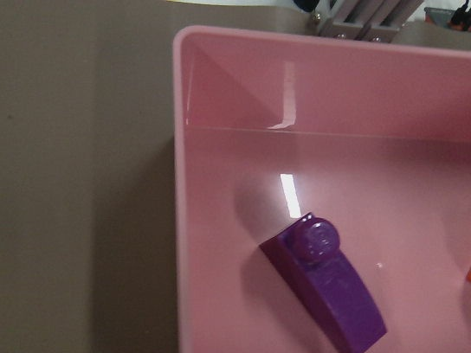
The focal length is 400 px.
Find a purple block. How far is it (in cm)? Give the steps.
Position in the image: (304, 253)
Endpoints: (290, 226), (373, 343)
Apparent size = √((373 - 290)² + (343 - 226)²) = 143 px
Physical size ≈ 9.6 cm
Distance from the camera = focal length · physical size / apparent size = 400 · 9.6 / 143 = 26.9 cm
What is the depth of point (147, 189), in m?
0.296
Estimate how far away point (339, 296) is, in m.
0.258
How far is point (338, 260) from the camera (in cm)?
26.0
